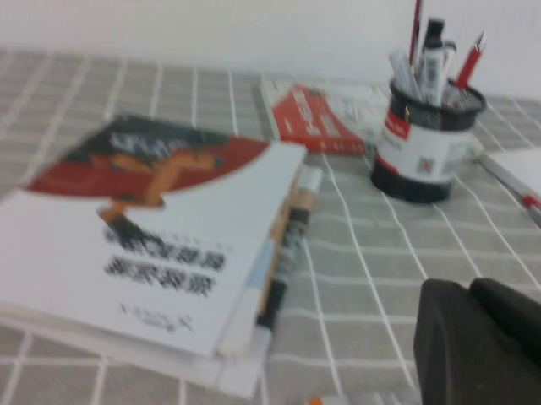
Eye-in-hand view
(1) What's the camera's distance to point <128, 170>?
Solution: I'd estimate 46.7 centimetres.
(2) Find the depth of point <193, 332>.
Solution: The depth is 31.6 centimetres.
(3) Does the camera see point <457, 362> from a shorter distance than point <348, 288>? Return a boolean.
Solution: true
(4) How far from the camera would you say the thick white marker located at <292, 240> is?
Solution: About 42.6 centimetres.
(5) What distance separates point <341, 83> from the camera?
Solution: About 68.8 centimetres from the camera.
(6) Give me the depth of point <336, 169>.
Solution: The camera is 53.3 centimetres from point <336, 169>.
